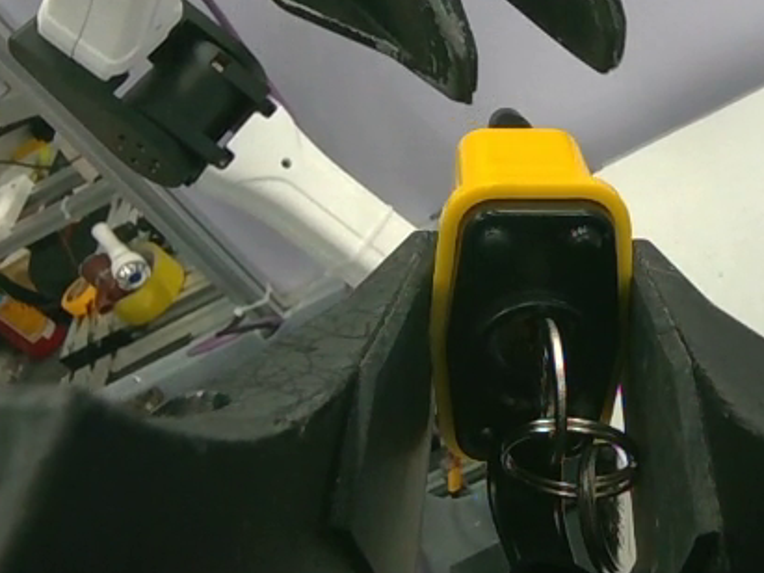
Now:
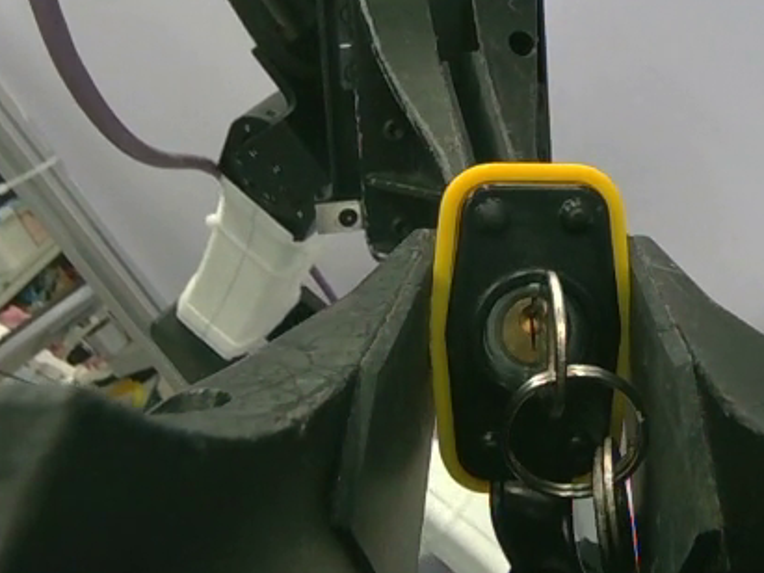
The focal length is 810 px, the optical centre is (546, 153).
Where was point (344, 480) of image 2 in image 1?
on the gripper
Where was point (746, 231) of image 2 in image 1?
out of view
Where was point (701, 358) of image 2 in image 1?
on the gripper
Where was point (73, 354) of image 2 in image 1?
out of view
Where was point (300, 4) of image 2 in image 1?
out of view
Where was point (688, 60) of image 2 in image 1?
out of view
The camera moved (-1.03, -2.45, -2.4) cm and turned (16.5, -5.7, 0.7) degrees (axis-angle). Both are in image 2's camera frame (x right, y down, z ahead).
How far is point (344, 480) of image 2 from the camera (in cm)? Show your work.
Same point in image 1: it moves with the camera, so can't triangulate
Depth by eye ≈ 7.3 cm
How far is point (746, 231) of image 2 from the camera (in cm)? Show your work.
Same point in image 1: out of view, so can't triangulate
Depth by eye ≈ 82.5 cm
